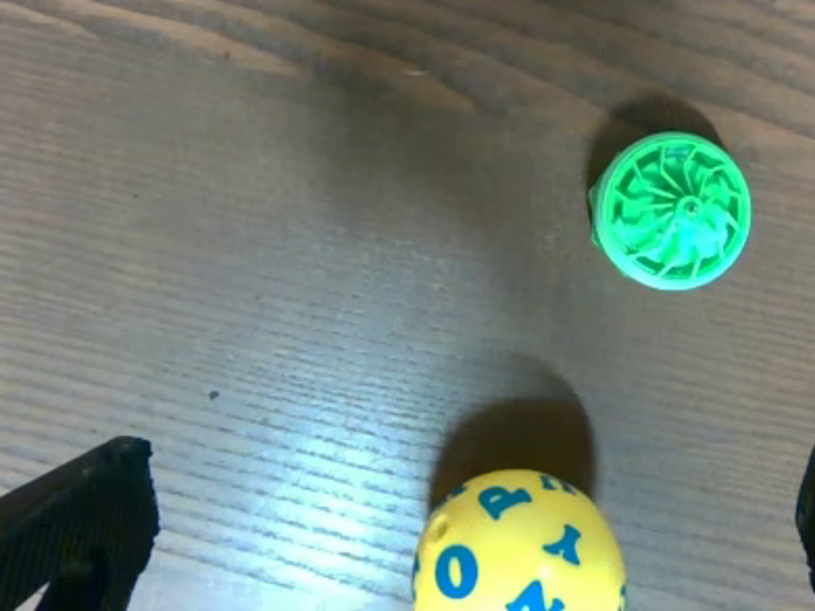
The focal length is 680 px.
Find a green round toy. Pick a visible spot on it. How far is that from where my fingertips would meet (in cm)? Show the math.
Where the fingertips would meet: pixel (462, 476), depth ≈ 9.5 cm
Green round toy: pixel (676, 209), depth ≈ 22.0 cm
Forward = object depth - fingertip depth = 22.0 - 9.5 = 12.5 cm
Right of the fingertips ≈ 6.8 cm
Down from the fingertips ≈ -4.3 cm
Straight-line distance = √(forward² + right² + down²) = √(12.5² + 6.8² + (-4.3)²) = 14.9 cm
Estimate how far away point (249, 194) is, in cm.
23.9
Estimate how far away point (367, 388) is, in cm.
24.2
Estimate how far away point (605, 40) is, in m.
0.246
